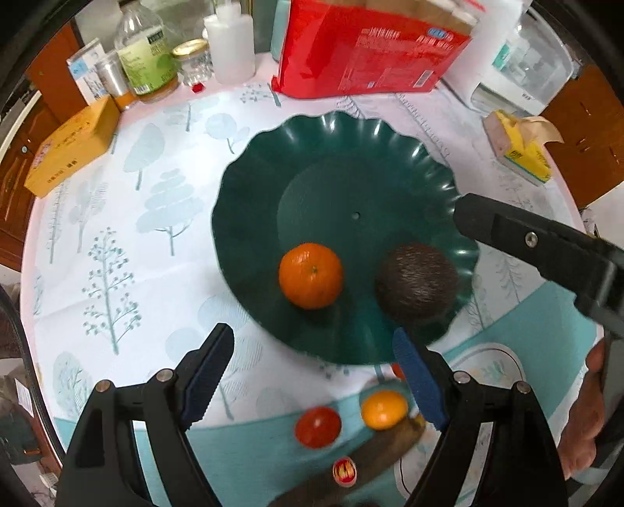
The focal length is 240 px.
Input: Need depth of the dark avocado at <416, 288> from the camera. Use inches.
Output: Roughly 6 inches
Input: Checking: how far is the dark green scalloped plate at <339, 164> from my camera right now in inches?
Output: Roughly 9 inches
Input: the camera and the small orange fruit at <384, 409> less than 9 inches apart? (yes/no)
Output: Yes
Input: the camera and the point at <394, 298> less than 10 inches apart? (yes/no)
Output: Yes
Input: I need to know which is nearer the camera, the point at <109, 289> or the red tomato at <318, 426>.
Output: The red tomato at <318, 426>
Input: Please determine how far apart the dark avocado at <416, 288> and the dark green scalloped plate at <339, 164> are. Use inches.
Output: Roughly 6 inches
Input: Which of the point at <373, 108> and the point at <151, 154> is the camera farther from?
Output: The point at <373, 108>
